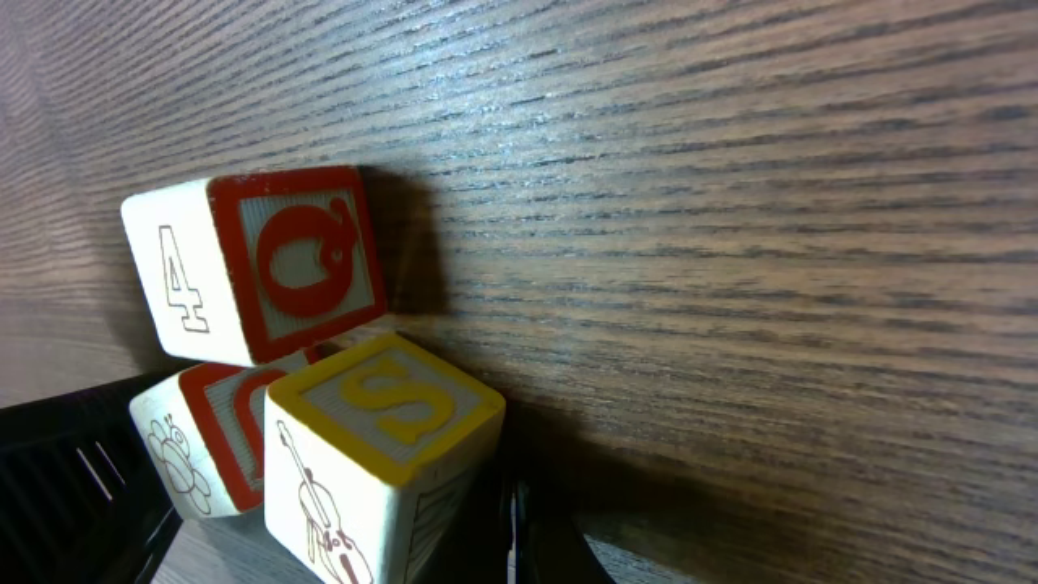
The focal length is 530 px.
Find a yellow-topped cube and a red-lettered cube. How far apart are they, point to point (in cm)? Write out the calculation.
Yellow-topped cube: at (383, 422), depth ~ 8.1 cm
Red-lettered cube: at (250, 242), depth ~ 8.0 cm
Difference in the image plane ~ 3.4 cm
Depth difference = 8.1 - 8.0 = 0.1 cm
Straight-line distance = sqrt(difference in the image plane**2 + depth difference**2) = sqrt(3.4**2 + 0.1**2) = 3.4 cm
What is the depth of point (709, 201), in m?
0.067
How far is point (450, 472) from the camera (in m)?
0.082
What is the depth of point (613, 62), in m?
0.069
